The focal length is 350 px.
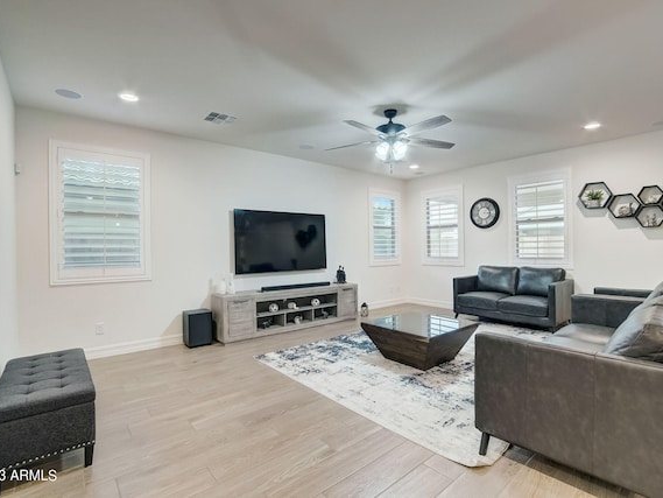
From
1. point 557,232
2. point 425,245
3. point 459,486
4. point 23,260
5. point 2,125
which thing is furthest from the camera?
point 425,245

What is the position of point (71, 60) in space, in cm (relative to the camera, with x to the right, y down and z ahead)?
(-205, -149, 290)

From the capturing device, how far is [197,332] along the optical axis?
4546 mm

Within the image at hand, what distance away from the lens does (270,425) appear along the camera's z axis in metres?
2.54

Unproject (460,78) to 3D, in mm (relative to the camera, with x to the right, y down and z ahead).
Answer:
(1153, -1508, 3093)

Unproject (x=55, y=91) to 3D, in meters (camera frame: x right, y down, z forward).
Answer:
(-2.61, -1.49, 3.48)

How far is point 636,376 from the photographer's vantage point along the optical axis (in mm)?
1504

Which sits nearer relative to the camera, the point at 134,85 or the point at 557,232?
the point at 134,85

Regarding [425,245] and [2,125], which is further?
[425,245]

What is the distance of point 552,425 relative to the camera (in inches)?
69.0

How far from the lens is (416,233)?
7498mm

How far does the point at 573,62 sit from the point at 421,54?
4.21 ft

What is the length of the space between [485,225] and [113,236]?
227 inches

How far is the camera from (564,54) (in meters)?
2.68

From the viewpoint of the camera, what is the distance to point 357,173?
680 centimetres

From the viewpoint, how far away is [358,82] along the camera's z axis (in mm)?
3193

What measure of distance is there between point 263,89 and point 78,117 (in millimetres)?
2333

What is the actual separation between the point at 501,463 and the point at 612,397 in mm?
766

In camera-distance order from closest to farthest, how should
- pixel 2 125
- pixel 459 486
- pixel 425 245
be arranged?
pixel 459 486, pixel 2 125, pixel 425 245

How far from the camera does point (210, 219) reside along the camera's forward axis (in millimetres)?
5059

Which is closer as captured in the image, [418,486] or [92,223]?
[418,486]

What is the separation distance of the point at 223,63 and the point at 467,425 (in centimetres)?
332

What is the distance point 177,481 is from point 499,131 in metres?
4.80
